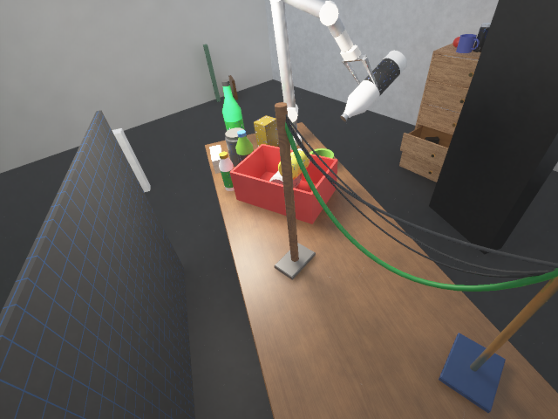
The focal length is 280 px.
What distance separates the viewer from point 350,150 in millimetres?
2703

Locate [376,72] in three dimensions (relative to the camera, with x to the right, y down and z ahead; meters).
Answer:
(0.368, -0.516, 1.066)

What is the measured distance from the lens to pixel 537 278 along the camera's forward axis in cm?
35.9

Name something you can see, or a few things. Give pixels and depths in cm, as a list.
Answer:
- bottle [225, 170]: 99.8 cm
- box [266, 131]: 118.2 cm

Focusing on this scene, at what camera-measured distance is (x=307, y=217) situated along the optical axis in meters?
0.880

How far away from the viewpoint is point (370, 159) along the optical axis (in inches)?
100.75

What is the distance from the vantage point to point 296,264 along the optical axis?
0.760m

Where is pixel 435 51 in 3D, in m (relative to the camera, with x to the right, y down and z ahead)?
(1.068, -1.074, 1.923)

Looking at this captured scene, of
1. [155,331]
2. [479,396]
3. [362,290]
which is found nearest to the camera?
[479,396]

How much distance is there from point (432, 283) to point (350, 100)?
31.77 inches

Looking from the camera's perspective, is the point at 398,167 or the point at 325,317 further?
the point at 398,167

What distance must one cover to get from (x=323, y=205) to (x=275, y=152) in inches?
20.80

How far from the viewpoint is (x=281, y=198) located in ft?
2.910

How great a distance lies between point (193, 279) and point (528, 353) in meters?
1.738

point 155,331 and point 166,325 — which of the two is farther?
point 166,325

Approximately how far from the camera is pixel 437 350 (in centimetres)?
58.2

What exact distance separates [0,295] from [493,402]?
8.322 ft

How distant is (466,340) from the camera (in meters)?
0.577
